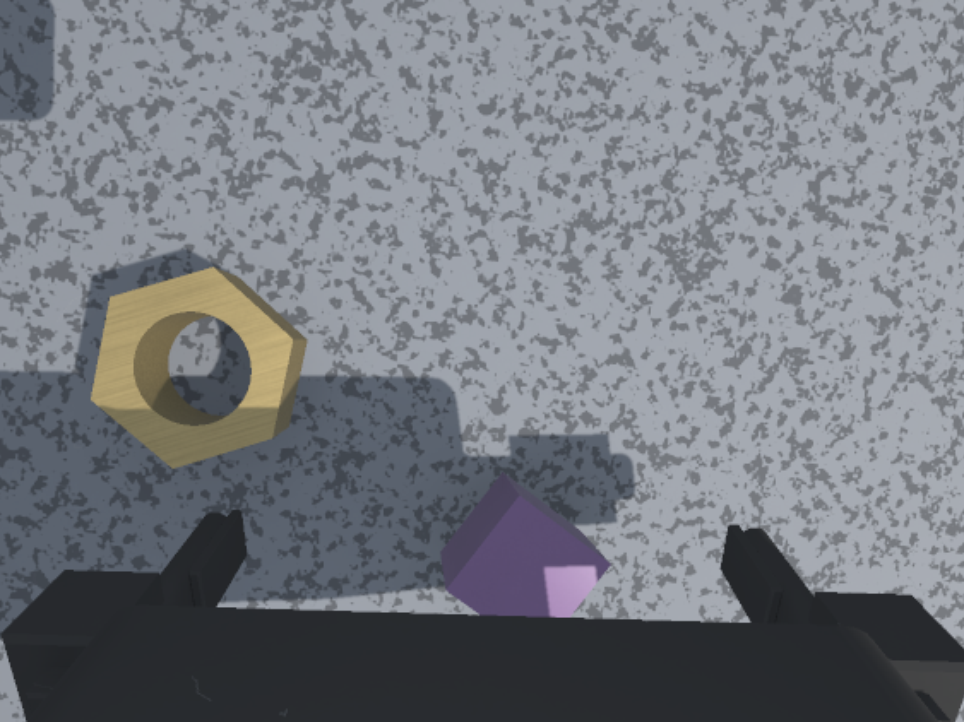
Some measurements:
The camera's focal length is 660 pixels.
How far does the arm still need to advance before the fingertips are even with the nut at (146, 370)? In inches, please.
0.6
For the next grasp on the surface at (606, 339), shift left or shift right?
right
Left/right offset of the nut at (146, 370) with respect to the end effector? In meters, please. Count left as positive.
0.075
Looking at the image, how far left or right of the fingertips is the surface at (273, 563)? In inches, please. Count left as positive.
2.1
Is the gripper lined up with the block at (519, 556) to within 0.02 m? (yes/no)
Yes.
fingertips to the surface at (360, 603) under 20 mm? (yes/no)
No.
